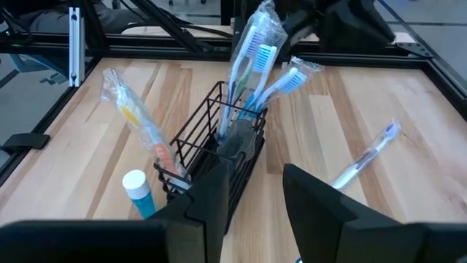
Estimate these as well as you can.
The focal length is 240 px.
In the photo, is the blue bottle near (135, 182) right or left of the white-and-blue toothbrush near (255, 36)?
Left
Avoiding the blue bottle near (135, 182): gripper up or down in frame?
Up
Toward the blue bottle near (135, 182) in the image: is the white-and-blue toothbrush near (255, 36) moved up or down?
Down
